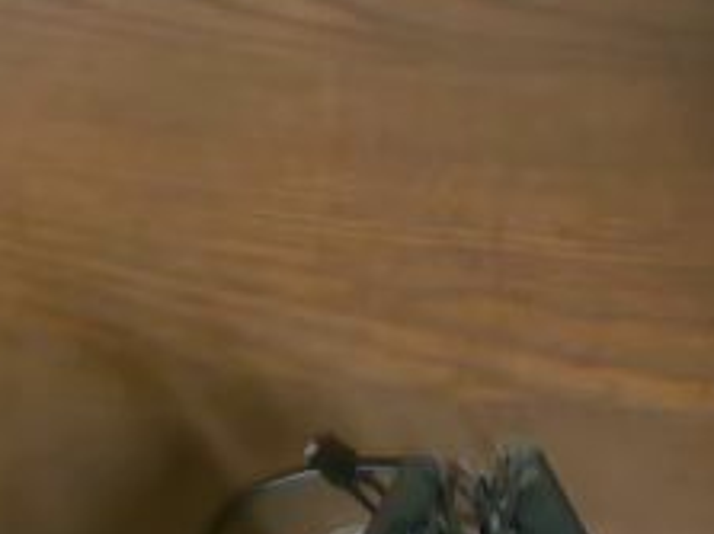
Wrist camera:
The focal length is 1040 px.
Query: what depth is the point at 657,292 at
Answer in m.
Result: About 0.532 metres from the camera.
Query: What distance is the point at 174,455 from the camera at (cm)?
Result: It's about 54.7 centimetres away.
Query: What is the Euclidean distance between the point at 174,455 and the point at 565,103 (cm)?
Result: Just about 28.3 centimetres.
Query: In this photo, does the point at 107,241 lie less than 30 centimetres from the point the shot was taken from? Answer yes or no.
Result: No
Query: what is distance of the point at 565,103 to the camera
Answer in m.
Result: About 0.578 metres.
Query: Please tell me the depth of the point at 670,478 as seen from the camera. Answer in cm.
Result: I'd say 50.1 centimetres.
